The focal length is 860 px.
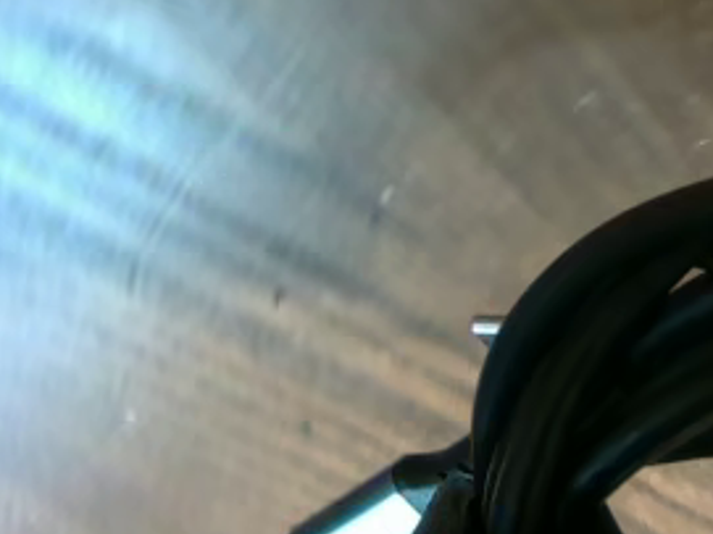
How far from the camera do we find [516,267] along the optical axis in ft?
0.57

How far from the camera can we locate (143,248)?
0.588 feet

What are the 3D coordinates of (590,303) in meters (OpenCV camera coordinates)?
(0.024, 0.004, 0.087)

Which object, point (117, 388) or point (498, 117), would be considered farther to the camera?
point (117, 388)

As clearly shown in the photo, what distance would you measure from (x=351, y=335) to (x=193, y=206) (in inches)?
1.68

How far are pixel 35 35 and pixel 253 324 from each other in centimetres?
6.9

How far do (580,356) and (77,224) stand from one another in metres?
0.12

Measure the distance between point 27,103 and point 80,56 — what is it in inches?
0.55

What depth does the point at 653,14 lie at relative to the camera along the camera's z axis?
13.9 centimetres

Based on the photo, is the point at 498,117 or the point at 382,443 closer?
the point at 498,117

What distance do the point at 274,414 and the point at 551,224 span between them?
79 millimetres

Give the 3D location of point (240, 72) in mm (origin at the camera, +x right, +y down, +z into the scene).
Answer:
(-19, -34, 154)

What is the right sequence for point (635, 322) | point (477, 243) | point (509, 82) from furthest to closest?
point (477, 243), point (509, 82), point (635, 322)

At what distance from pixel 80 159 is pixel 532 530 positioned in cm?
11.8

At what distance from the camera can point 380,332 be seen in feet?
0.61

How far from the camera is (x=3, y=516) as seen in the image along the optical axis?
0.758 feet

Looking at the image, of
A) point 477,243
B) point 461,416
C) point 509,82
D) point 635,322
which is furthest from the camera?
point 461,416

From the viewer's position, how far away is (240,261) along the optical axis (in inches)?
7.04

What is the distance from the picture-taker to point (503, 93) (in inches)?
5.96

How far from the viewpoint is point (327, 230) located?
17.3cm

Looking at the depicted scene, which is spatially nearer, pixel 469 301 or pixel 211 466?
pixel 469 301

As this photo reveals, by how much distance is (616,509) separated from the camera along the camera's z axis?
0.707 ft

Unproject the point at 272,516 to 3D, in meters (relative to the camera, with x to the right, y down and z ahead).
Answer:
(-0.020, 0.062, 0.225)
